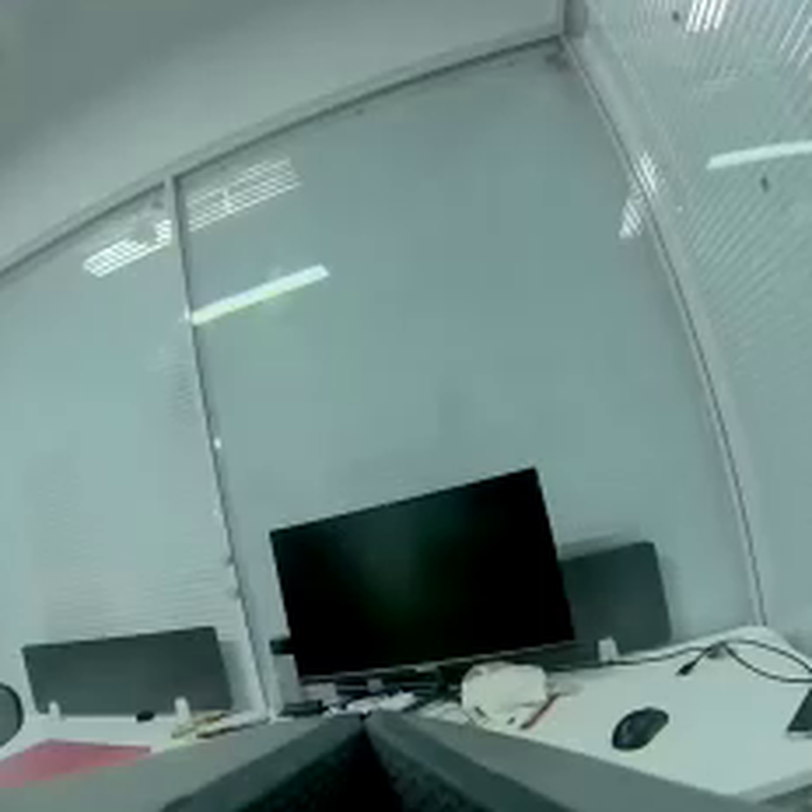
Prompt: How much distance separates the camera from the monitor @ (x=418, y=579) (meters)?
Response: Approximately 1.086 meters.

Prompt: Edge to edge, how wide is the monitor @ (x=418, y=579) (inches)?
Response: Approximately 13.7 inches.

